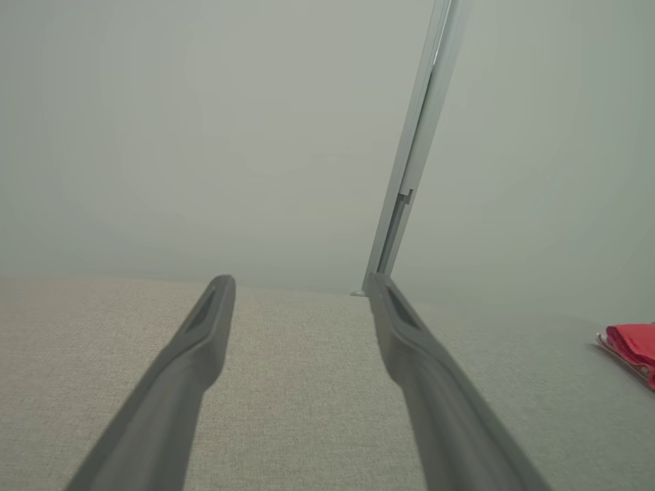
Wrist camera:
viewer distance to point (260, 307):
0.410 m.
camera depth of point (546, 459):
0.269 m.
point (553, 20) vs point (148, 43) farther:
Point (553, 20).
